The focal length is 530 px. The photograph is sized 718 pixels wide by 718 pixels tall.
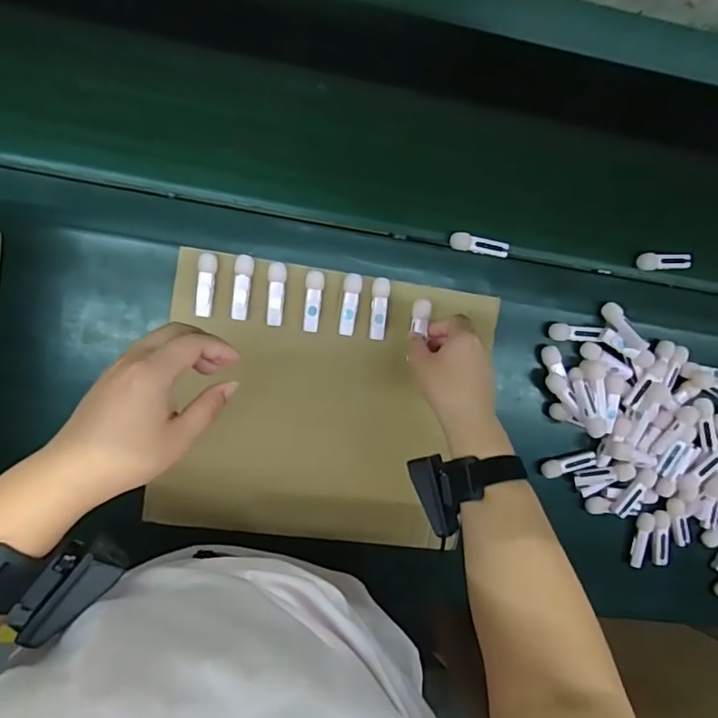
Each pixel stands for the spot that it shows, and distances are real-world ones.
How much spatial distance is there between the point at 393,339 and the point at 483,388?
0.445ft

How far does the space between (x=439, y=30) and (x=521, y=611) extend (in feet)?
1.81

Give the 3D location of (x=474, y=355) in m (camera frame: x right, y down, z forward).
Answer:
(0.104, -0.003, 0.476)

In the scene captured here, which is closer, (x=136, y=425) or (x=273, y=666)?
(x=273, y=666)

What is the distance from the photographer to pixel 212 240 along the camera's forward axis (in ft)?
1.86

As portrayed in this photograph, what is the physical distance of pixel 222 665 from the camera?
0.872ft

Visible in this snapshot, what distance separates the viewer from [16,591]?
305 mm

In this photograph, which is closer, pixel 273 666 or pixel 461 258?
pixel 273 666

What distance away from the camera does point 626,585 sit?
0.64 metres

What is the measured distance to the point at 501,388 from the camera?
1.983 ft

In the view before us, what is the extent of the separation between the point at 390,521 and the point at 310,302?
0.26 metres

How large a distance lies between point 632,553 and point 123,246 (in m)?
0.67

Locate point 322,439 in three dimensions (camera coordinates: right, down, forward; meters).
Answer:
(-0.041, 0.089, 0.589)

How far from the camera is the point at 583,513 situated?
624 mm

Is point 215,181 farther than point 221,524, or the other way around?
point 215,181

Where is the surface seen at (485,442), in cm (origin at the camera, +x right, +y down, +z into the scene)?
(10.7, 7.1, 44.8)

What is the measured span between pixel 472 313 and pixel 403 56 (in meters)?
0.28

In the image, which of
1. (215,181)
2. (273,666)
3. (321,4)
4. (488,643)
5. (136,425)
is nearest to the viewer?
(273,666)

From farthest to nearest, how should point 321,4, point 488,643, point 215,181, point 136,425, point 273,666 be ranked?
point 215,181 > point 321,4 > point 488,643 > point 136,425 > point 273,666

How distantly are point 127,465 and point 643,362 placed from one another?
21.22 inches

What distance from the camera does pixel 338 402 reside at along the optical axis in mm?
585

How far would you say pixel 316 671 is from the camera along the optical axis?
0.27 meters

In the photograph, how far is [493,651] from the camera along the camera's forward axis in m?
0.38
